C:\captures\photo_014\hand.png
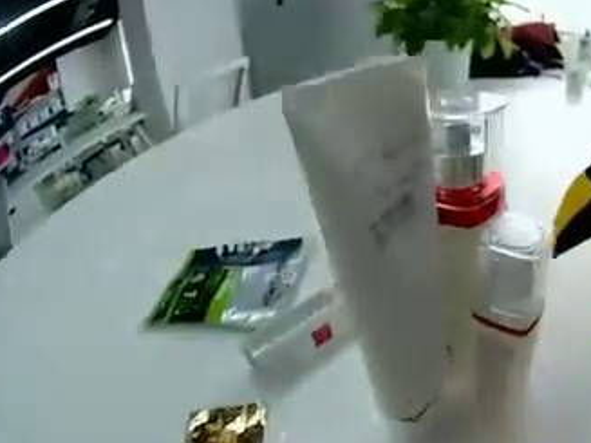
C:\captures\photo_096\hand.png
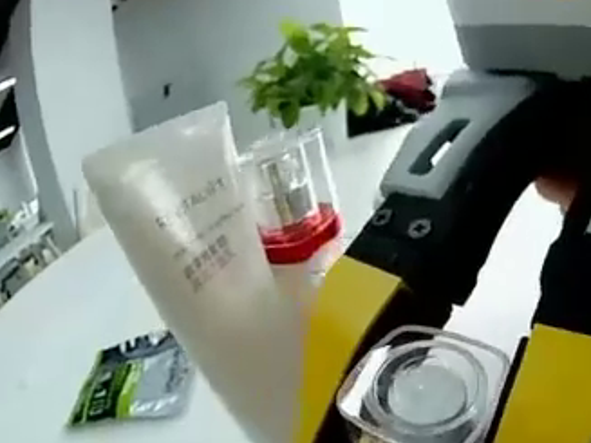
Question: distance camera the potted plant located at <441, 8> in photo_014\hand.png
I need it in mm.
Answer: 771

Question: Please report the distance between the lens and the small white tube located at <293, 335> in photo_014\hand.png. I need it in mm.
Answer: 247

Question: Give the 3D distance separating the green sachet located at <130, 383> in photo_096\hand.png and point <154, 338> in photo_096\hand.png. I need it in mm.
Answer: 63

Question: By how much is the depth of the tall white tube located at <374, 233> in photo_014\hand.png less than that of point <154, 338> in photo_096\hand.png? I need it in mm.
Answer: 253

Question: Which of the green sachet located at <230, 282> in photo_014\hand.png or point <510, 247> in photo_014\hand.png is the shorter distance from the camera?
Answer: point <510, 247> in photo_014\hand.png

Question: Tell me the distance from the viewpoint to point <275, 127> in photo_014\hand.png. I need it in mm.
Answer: 823

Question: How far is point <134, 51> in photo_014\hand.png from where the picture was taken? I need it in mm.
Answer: 2365

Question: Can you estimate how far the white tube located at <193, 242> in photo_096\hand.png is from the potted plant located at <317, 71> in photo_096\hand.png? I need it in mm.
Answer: 879

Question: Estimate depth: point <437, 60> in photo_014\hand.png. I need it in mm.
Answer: 831

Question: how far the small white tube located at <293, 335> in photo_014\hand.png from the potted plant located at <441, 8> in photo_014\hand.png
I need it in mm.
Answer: 851

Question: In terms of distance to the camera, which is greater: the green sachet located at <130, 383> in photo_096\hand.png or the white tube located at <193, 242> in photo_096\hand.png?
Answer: green sachet

